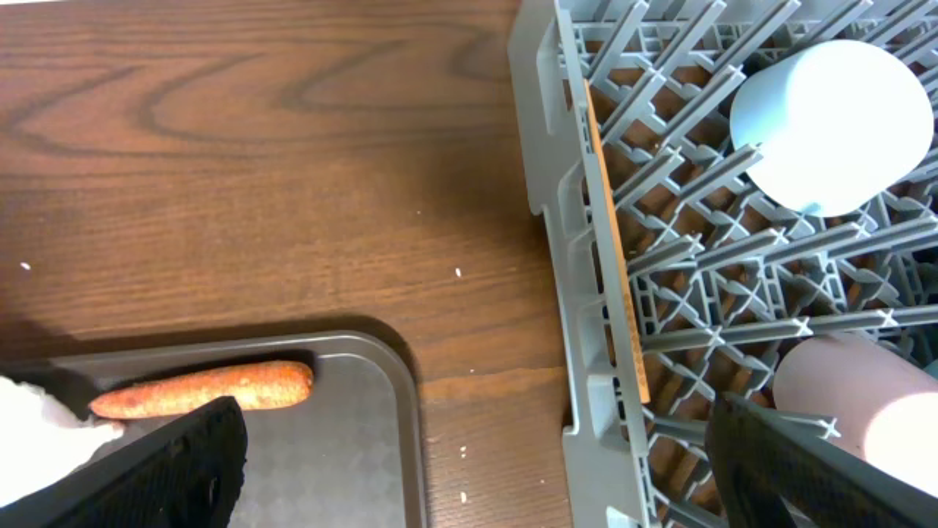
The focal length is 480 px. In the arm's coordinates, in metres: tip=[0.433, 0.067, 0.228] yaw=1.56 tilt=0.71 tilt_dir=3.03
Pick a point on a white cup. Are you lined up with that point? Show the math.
White cup: at (831, 109)
Where the gripper would land if lowered straight down: (435, 408)
Gap right in the picture ≈ 0.235 m
Gap up in the picture ≈ 0.177 m
Picture right, in the arm's axes = (cos(yaw), sin(yaw)) = (cos(1.56), sin(1.56)) = (0.011, 1.000)
Picture up, in the arm's axes = (-sin(yaw), cos(yaw)) = (-1.000, 0.011)
Move = gap right · picture right + gap up · picture up = 0.235 · (0.011, 1.000) + 0.177 · (-1.000, 0.011) = (-0.174, 0.237) m
New position = tip + move = (0.433, 0.067) + (-0.174, 0.237) = (0.259, 0.304) m
Length of the move = √((-0.174)² + 0.237²) = 0.294 m
Lined up (within 0.02 m)? 0.294 ≥ 0.02, so no
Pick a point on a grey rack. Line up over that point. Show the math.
Grey rack: at (825, 276)
Where the gripper would land if lowered straight down: (435, 408)
Gap right in the picture ≈ 0.284 m
Gap up in the picture ≈ 0.093 m
Picture right, in the arm's axes = (cos(yaw), sin(yaw)) = (cos(1.56), sin(1.56)) = (0.011, 1.000)
Picture up, in the arm's axes = (-sin(yaw), cos(yaw)) = (-1.000, 0.011)
Move = gap right · picture right + gap up · picture up = 0.284 · (0.011, 1.000) + 0.093 · (-1.000, 0.011) = (-0.090, 0.285) m
New position = tip + move = (0.433, 0.067) + (-0.090, 0.285) = (0.343, 0.352) m
Length of the move = √((-0.090)² + 0.285²) = 0.299 m
Lined up to begin with (within 0.02 m)? 0.299 ≥ 0.02, so no
